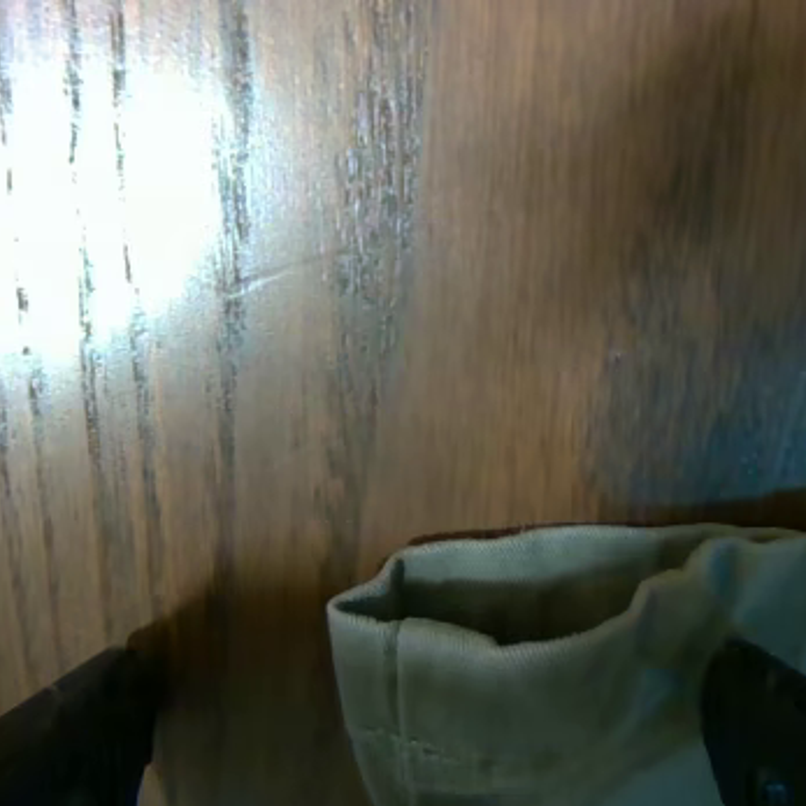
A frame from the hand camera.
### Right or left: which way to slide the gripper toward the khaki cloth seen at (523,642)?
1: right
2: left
1

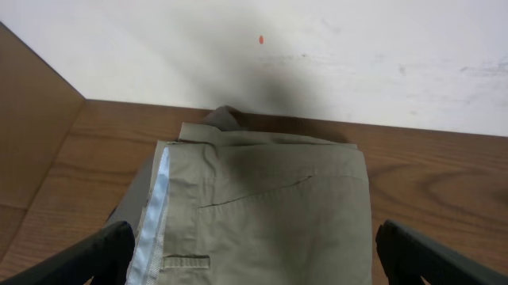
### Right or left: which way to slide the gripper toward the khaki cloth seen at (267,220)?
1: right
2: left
1

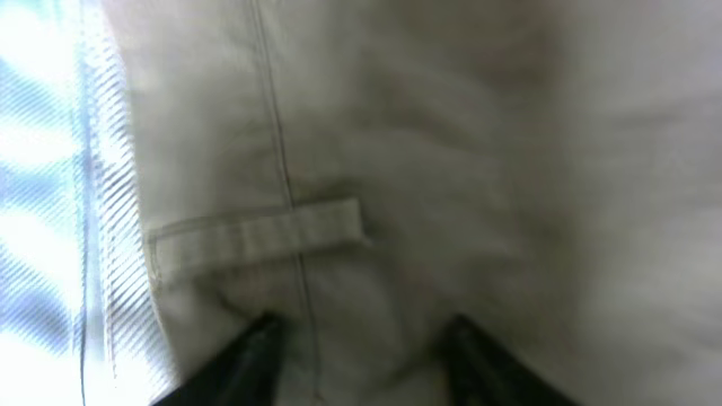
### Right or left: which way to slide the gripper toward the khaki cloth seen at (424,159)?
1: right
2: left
1

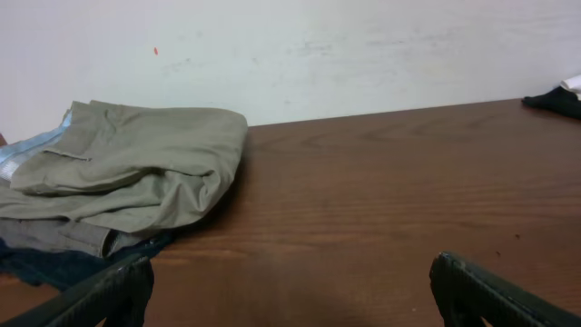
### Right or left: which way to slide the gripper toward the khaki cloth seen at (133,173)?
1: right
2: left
2

